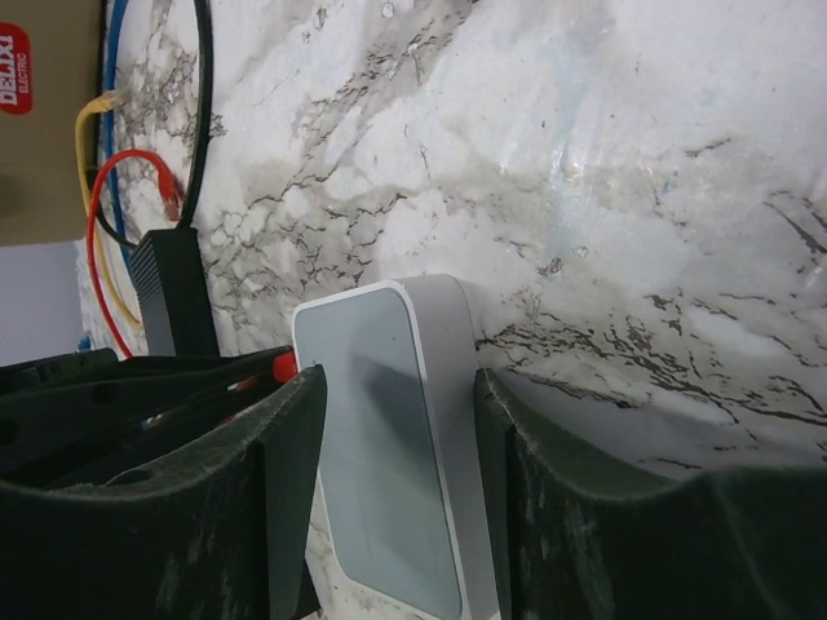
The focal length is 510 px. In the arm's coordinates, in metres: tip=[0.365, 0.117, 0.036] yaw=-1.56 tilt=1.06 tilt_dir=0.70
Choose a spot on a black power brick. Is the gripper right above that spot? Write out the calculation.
Black power brick: pixel (168, 270)
Going straight down, the gripper lands at: (397, 380)
Offset right in the picture ≈ -0.221 m
Offset up in the picture ≈ 0.028 m
Picture right, in the arm's axes = (cos(yaw), sin(yaw)) = (cos(-1.56), sin(-1.56)) = (0.011, -1.000)
Picture up, in the arm's axes = (-sin(yaw), cos(yaw)) = (1.000, 0.011)
Move = offset right × picture right + offset up × picture up = -0.221 × (0.011, -1.000) + 0.028 × (1.000, 0.011) = (0.026, 0.221) m
Target = tip + move = (0.365, 0.117) + (0.026, 0.221) = (0.391, 0.338) m
Length of the move = √(0.026² + 0.221²) = 0.223 m
Lined up (within 0.02 m)? 0.223 ≥ 0.02, so no
